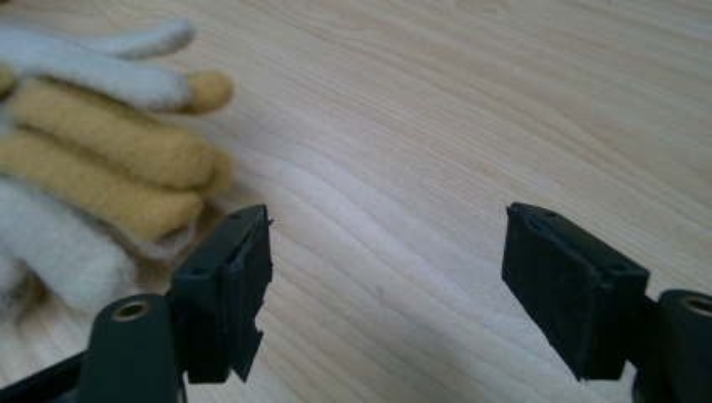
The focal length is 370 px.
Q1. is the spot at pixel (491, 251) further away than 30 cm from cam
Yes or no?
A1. No

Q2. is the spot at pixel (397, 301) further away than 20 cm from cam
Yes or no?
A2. No

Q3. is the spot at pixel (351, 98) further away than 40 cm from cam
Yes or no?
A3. No

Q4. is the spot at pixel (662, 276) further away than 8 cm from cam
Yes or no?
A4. Yes

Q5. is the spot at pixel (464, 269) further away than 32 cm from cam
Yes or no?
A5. No

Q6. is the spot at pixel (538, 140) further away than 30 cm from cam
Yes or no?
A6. No

